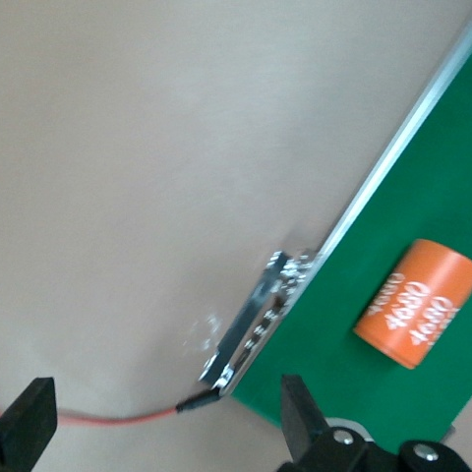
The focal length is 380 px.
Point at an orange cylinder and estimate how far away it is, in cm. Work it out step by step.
Pixel: (420, 299)
Endpoints: (382, 351), (454, 251)
Apparent size = sqrt((454 - 382)^2 + (351 - 251)^2) = 123 px
Physical size: about 8.5 cm
Depth = focal length * physical size / apparent size = 380 * 8.5 / 123 = 26.3 cm
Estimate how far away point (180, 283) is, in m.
0.364
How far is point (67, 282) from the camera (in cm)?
37.4
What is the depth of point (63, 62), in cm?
36.1
